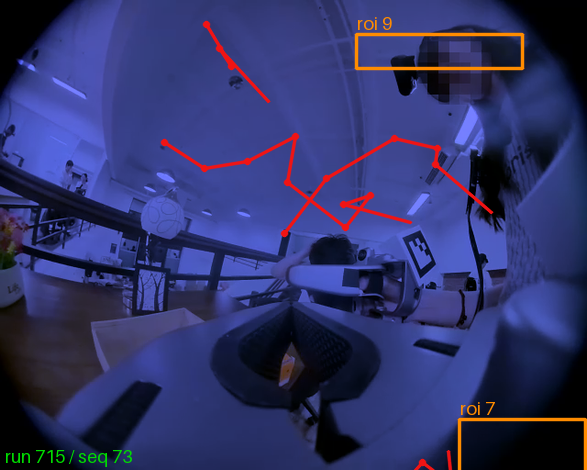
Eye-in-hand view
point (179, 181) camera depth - 4.62m
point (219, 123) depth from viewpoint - 2.41m
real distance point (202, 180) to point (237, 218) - 2.25m
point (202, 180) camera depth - 4.64m
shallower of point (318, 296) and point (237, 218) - point (318, 296)
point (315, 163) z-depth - 3.25m
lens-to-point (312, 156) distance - 3.06m
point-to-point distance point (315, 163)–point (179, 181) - 5.45m
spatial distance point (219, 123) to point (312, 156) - 2.28m
